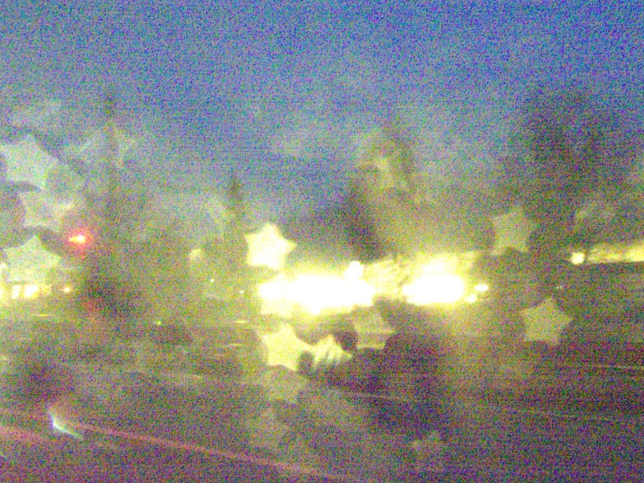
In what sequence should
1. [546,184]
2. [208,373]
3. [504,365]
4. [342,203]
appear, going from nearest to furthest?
[504,365], [208,373], [546,184], [342,203]

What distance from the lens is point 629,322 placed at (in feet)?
120

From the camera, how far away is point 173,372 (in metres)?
12.7

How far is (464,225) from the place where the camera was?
5434 centimetres

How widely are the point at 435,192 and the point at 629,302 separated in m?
20.6

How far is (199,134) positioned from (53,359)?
46.9 ft

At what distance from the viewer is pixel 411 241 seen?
51601 mm

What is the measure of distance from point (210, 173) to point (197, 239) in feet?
251

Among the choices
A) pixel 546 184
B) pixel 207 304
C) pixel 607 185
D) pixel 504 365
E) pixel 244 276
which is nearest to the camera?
pixel 504 365

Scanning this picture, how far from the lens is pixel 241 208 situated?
214ft

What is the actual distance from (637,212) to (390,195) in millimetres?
18235

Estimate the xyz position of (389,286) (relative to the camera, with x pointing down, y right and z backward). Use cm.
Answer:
(307, 474, -4403)

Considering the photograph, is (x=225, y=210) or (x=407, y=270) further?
(x=225, y=210)

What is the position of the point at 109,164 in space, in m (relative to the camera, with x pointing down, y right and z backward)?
(-3.12, -8.88, -26.57)

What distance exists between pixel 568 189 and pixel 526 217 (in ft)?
13.4

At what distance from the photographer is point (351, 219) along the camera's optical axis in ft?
175

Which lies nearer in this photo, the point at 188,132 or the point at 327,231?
the point at 188,132

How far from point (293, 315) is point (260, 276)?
9704 mm

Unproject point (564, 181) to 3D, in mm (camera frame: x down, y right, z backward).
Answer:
(-4429, 18693, -48969)

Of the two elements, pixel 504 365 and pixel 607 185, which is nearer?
pixel 504 365

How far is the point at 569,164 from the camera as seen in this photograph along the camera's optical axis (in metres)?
50.1

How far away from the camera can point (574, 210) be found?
48839 millimetres

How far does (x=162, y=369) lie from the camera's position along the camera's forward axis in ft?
42.9
